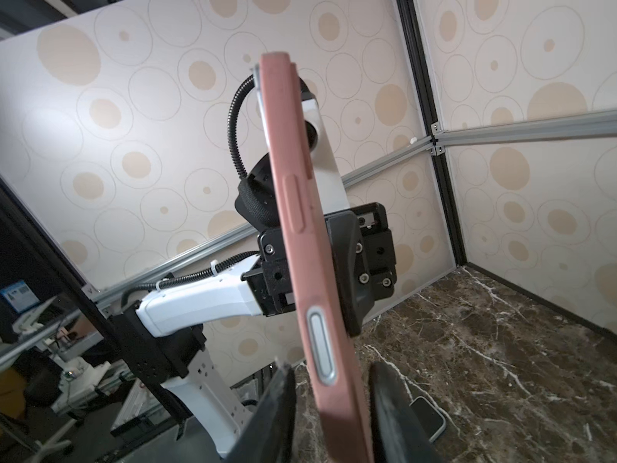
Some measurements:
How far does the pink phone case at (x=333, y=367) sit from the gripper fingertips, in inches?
1.0 in
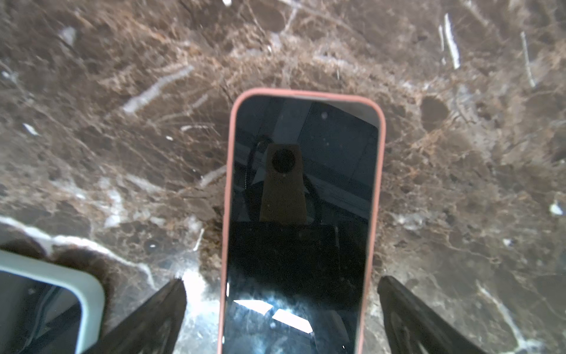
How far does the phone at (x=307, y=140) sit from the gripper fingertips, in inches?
2.7 in
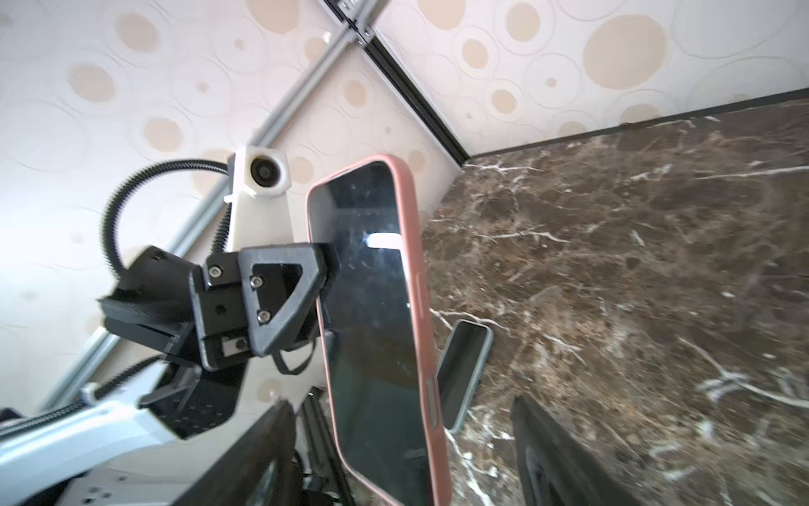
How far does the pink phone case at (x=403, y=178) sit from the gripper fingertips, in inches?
3.1 in
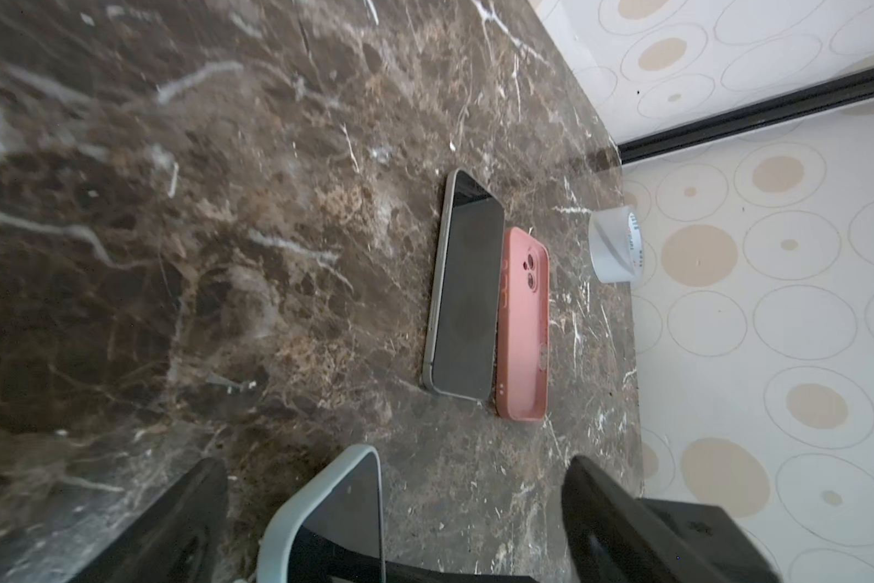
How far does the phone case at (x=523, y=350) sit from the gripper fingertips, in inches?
10.0 in
